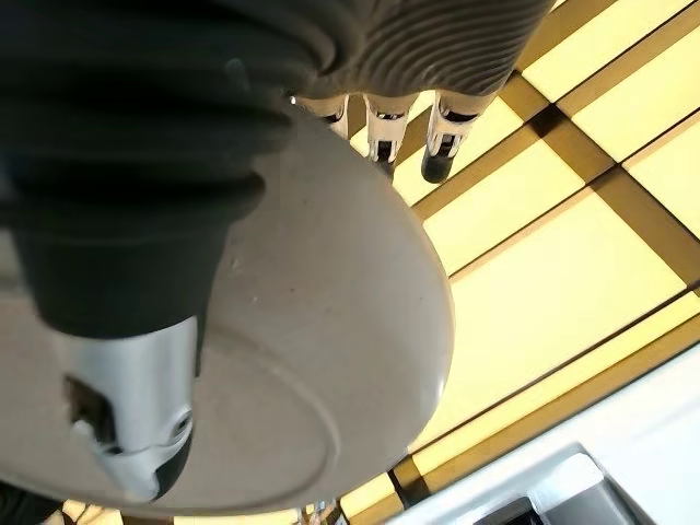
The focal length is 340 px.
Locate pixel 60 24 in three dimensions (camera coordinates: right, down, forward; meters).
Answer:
(-0.030, -0.028, 0.037)

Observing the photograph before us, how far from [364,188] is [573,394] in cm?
57.2

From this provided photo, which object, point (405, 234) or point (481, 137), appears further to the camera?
point (481, 137)

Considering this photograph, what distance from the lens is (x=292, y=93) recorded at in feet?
0.206

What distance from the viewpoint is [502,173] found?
2.138 ft

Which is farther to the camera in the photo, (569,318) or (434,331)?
(569,318)

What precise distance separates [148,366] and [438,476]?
1.980 feet

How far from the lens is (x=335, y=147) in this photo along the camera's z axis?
79 millimetres

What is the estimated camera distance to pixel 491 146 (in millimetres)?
670

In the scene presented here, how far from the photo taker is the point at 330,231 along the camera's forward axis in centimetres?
8.2

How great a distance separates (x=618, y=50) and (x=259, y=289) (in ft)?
2.709

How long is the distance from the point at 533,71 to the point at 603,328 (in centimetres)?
48.1

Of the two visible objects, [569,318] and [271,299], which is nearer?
[271,299]

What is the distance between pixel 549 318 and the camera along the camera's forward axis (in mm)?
583

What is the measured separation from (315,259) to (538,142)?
2.333ft

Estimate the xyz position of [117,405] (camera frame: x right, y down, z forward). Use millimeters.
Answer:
(-42, 24, 67)

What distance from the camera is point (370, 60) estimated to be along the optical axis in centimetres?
7.0

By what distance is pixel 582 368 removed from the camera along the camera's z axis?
0.551 m

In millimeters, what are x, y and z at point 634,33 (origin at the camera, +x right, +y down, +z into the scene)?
(518, -424, 588)

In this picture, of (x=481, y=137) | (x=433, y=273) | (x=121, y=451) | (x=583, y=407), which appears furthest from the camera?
(x=481, y=137)

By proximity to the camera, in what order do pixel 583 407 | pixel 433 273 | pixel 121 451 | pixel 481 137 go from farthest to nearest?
1. pixel 481 137
2. pixel 583 407
3. pixel 433 273
4. pixel 121 451

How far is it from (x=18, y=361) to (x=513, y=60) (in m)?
0.164

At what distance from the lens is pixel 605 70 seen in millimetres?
605
